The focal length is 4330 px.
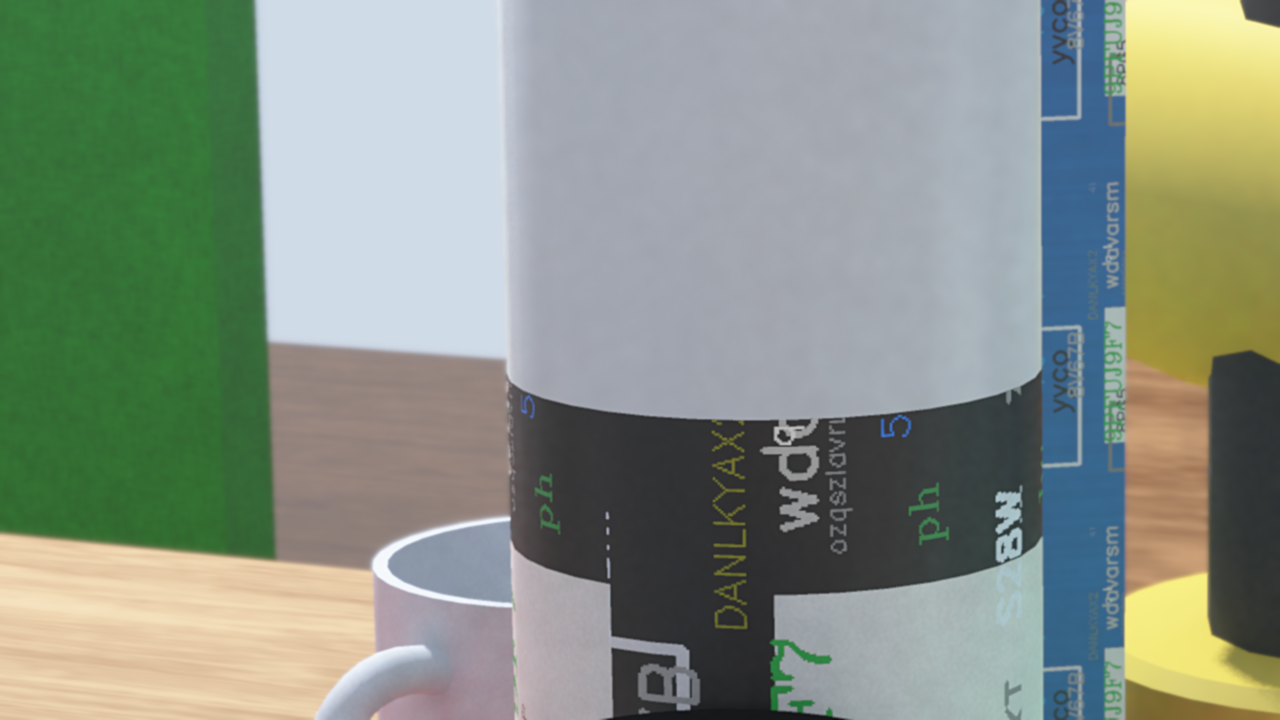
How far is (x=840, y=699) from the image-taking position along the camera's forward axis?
0.68 m

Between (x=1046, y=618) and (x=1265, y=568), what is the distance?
0.325 ft

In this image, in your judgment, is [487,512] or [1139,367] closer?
[1139,367]

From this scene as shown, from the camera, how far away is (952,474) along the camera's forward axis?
0.68m

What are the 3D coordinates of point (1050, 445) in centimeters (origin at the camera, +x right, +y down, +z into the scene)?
(8.6, 1.8, 90.2)

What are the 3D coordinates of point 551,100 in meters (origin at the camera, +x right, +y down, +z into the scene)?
(-0.014, -0.041, 0.678)

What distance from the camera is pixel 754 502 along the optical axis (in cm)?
67.2

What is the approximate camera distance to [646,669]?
0.68m

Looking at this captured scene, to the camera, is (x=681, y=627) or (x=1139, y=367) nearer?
(x=681, y=627)

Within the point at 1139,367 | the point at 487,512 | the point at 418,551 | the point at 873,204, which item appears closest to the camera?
the point at 873,204

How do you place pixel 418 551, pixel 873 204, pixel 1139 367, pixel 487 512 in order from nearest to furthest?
pixel 873 204, pixel 418 551, pixel 1139 367, pixel 487 512

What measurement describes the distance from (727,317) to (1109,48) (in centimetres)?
24.3

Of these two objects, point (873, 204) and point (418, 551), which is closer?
point (873, 204)

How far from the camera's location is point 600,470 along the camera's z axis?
682 millimetres

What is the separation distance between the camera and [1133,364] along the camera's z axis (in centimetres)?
286.3

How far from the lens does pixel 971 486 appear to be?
2.244ft

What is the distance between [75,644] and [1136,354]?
315 mm

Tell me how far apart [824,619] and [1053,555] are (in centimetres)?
23.7

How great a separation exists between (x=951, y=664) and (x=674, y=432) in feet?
0.19

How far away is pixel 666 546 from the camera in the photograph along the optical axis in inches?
26.68

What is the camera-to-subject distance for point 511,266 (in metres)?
0.70

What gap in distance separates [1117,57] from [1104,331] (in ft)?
0.19

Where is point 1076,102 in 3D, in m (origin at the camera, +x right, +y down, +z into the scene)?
(0.090, -0.053, 0.889)
